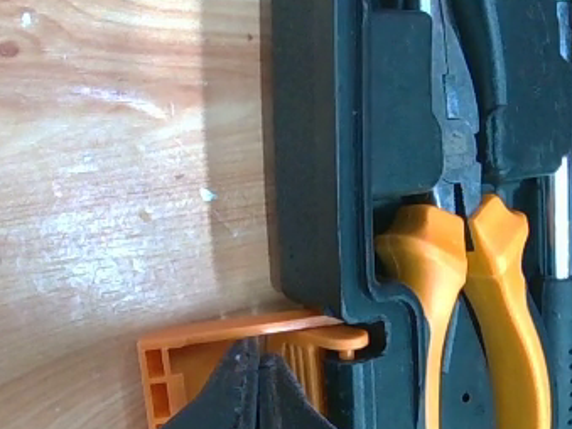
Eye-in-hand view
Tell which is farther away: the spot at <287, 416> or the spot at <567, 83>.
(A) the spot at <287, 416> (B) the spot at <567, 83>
B

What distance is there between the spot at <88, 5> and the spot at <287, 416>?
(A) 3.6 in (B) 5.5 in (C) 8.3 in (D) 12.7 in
A

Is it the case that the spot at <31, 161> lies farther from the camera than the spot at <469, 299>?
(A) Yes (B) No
B

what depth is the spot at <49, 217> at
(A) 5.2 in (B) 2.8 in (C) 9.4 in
A

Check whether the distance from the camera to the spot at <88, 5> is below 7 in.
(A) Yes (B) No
A

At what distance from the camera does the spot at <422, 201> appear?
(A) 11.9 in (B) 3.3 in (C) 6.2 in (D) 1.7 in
C

